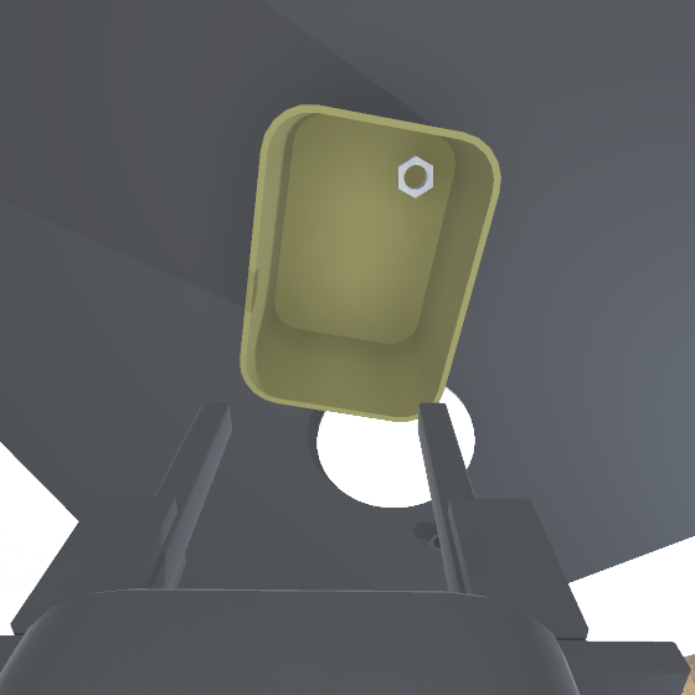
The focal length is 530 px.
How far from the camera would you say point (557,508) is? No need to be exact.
About 330 mm from the camera.
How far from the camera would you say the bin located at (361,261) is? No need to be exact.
About 266 mm from the camera.
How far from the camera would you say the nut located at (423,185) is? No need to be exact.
About 243 mm from the camera.
